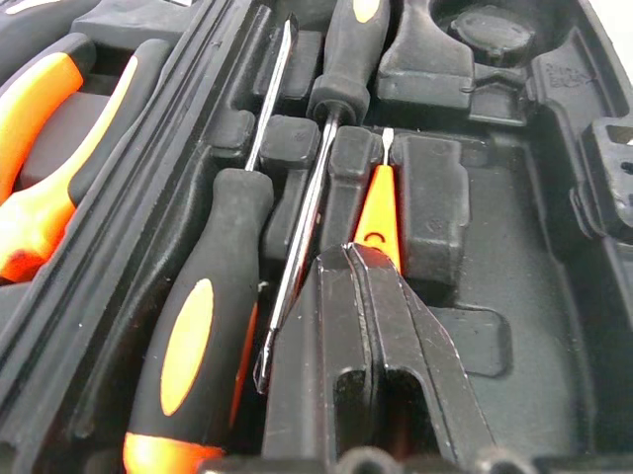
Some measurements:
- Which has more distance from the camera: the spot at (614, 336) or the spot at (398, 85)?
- The spot at (398, 85)
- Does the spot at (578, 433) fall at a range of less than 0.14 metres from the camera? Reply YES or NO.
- YES
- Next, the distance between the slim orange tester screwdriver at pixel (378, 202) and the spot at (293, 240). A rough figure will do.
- 0.03 metres
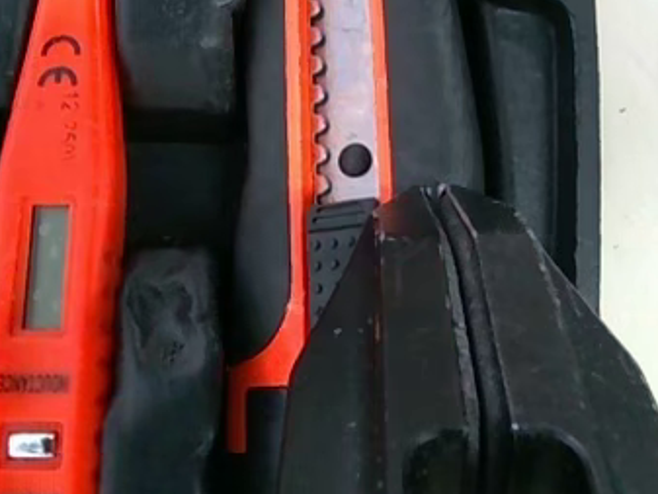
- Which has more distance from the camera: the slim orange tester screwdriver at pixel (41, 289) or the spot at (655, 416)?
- The slim orange tester screwdriver at pixel (41, 289)
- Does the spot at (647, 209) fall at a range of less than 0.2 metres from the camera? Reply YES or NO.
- YES
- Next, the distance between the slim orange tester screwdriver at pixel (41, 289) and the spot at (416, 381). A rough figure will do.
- 0.06 metres
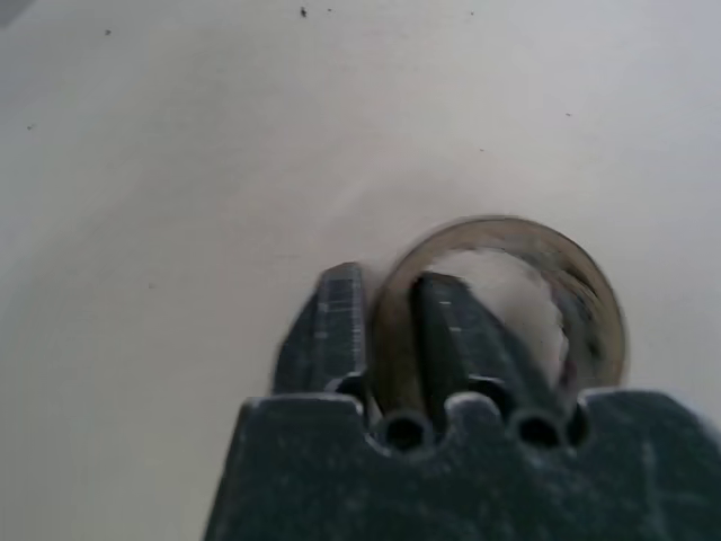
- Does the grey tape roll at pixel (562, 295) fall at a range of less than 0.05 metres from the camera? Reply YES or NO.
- NO
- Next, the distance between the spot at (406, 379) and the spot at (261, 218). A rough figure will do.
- 0.06 metres
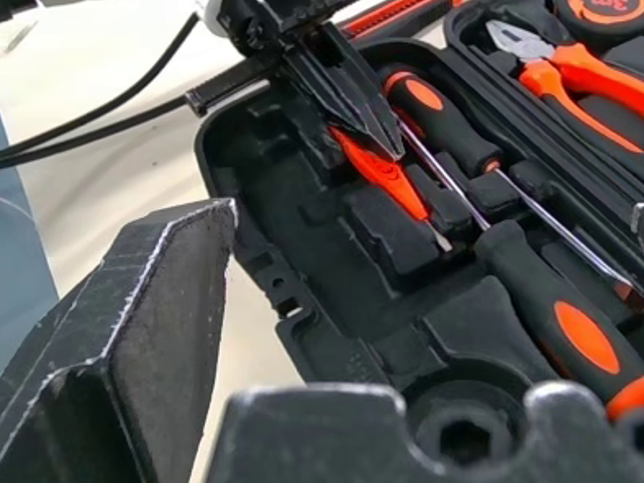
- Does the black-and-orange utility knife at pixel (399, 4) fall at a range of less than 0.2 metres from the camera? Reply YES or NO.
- NO
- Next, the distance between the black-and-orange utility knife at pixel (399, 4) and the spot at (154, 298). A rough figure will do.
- 0.37 metres
